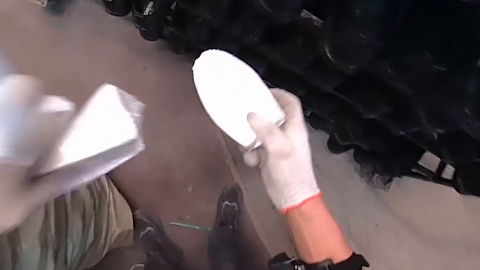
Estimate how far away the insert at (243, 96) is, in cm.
42.1
